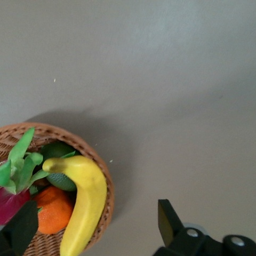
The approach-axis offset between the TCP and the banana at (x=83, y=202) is 117 millimetres.
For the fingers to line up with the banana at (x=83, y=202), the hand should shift 28 millimetres left.
